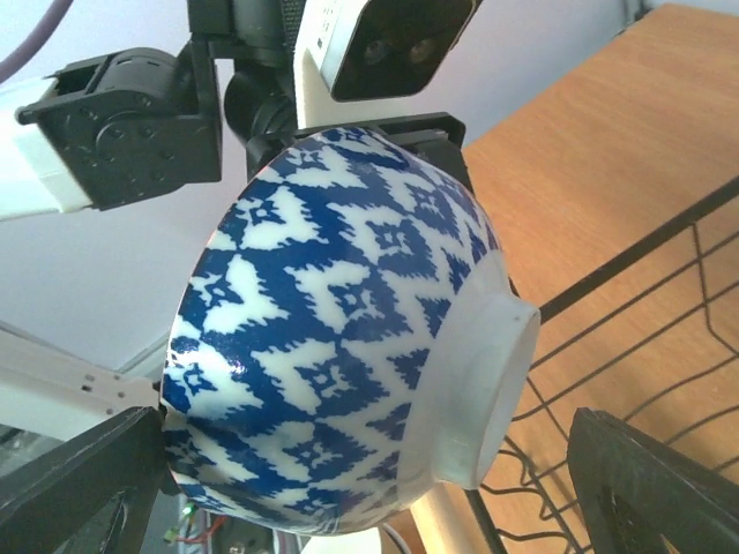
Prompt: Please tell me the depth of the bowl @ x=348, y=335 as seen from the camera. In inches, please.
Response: 3.3

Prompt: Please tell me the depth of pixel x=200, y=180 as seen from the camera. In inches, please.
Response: 9.6

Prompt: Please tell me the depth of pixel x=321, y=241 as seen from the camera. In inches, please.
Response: 3.3

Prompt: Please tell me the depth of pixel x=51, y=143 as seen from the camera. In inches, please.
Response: 8.4

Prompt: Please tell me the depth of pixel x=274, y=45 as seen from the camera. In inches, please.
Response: 8.4

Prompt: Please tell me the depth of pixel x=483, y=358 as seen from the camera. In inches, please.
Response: 3.8

